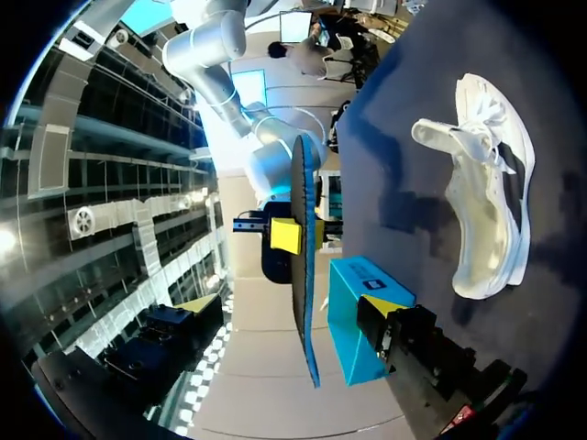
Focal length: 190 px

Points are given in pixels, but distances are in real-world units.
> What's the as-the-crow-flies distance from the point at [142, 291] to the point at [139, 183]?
9.4 feet
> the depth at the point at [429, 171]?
1.0 feet
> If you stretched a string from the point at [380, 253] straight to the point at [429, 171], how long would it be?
1.1 feet
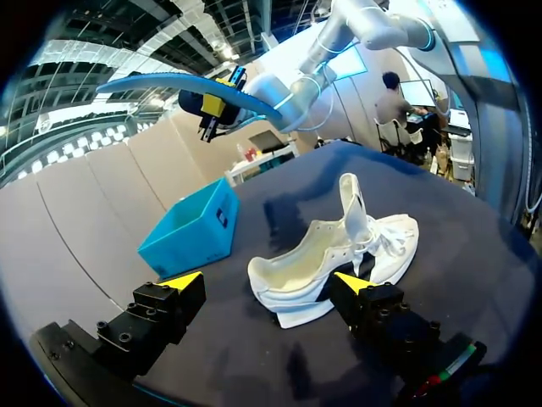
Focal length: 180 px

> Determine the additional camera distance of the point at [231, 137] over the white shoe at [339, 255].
6.9 feet
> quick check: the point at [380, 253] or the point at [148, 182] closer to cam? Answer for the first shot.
the point at [380, 253]
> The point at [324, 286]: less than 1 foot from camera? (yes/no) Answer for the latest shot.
yes
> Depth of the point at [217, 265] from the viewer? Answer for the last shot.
1.5 feet
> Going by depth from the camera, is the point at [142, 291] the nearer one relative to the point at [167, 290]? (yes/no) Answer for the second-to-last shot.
yes
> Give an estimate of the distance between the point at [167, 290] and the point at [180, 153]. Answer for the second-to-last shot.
14.0 feet
